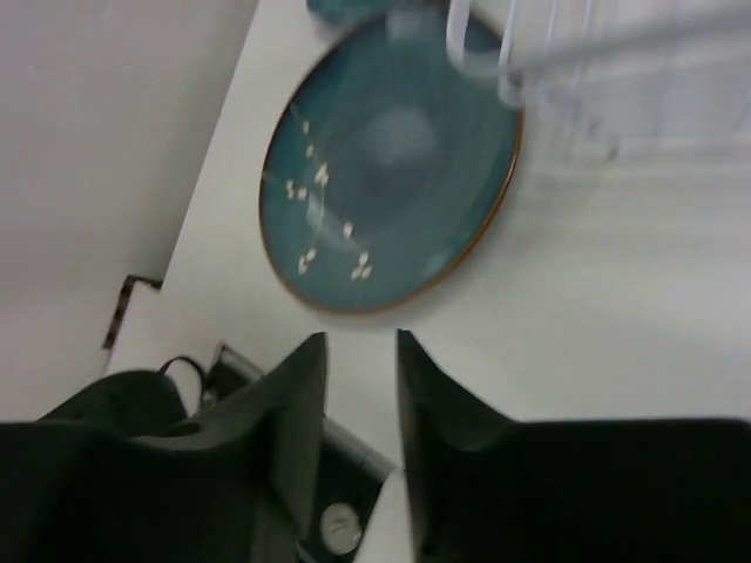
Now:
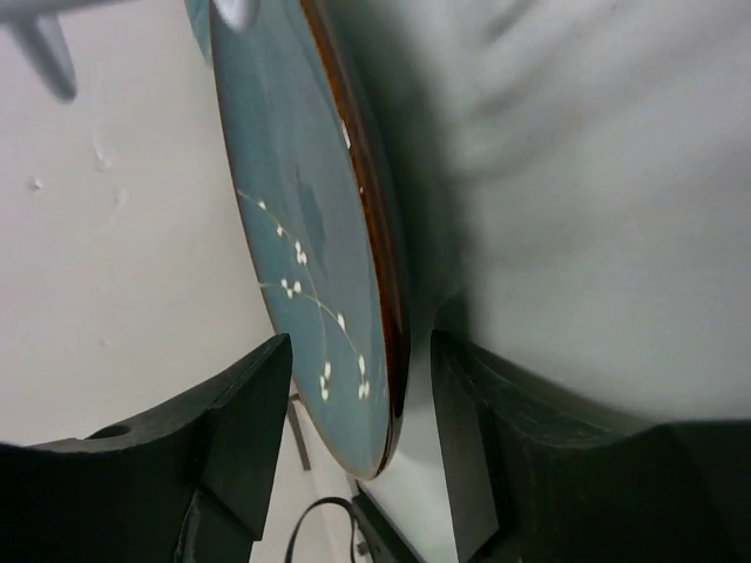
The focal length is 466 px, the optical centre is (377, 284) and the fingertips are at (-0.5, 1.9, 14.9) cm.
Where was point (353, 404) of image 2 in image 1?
[341, 280]
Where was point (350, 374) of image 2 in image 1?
[342, 262]
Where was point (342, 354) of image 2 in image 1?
[335, 248]
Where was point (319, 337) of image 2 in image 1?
[310, 232]
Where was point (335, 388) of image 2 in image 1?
[317, 267]
